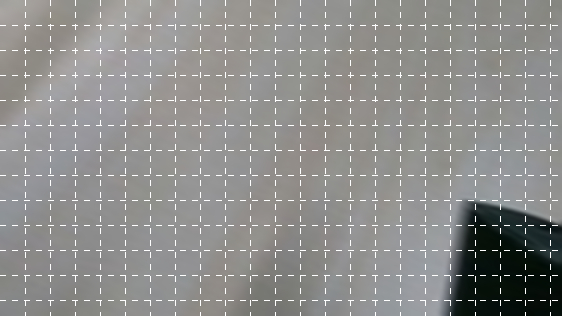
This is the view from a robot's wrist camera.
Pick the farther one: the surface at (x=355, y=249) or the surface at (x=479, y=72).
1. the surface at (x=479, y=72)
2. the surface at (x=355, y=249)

1

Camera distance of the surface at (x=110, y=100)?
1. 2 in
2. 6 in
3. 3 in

2

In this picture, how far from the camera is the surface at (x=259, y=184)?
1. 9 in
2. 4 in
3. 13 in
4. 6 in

4

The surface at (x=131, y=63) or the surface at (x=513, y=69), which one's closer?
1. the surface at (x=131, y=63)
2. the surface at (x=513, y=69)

1

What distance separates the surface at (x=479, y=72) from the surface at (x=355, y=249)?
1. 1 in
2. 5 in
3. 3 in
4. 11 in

3

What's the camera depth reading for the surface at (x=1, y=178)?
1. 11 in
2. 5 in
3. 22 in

2

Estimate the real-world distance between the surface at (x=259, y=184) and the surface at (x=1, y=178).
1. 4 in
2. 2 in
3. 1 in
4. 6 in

2

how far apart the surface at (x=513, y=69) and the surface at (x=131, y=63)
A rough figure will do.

4 in

